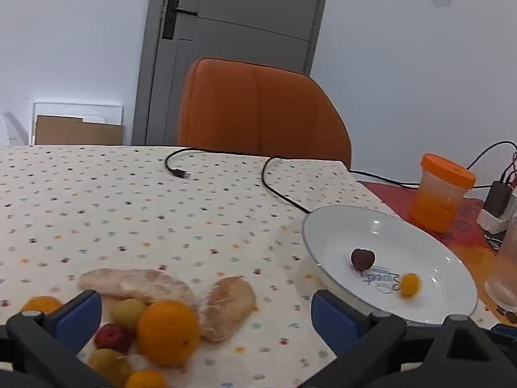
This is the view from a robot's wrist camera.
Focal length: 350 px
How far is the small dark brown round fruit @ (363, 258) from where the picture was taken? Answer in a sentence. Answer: From the lens, the small dark brown round fruit @ (363, 258) is about 0.341 metres away.
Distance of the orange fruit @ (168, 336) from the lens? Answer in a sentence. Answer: In camera coordinates, the orange fruit @ (168, 336) has a depth of 0.205 metres.
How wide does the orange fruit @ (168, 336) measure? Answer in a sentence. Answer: From the image, the width of the orange fruit @ (168, 336) is estimated at 0.040 metres.
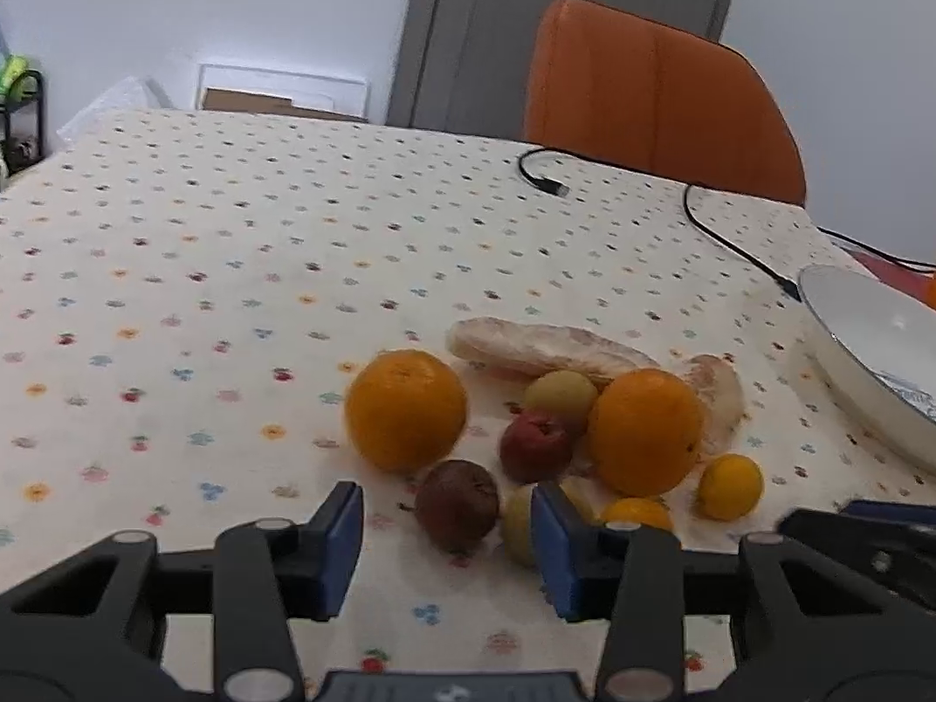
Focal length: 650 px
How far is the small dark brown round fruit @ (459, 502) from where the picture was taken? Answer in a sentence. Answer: From the lens, the small dark brown round fruit @ (459, 502) is about 0.178 metres away.
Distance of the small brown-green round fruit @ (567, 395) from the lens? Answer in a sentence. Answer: In camera coordinates, the small brown-green round fruit @ (567, 395) has a depth of 0.226 metres.
